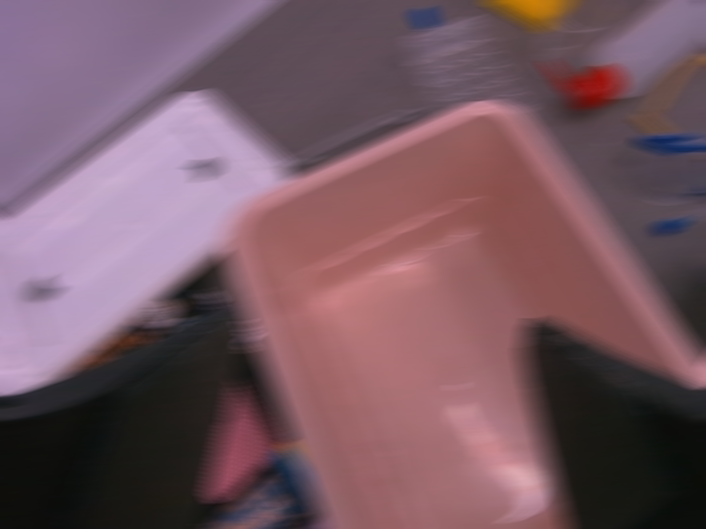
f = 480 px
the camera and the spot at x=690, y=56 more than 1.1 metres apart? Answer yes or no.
no

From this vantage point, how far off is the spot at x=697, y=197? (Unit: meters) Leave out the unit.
0.412

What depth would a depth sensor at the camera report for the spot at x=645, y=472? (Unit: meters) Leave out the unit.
0.075

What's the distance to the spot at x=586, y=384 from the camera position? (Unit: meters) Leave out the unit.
0.098

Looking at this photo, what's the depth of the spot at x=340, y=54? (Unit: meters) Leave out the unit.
0.542

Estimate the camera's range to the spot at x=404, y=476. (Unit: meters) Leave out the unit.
0.368

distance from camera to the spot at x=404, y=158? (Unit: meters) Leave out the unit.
0.326

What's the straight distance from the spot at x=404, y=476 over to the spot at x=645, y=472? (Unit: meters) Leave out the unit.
0.321

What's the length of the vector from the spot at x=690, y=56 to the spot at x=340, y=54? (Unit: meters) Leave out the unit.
0.375

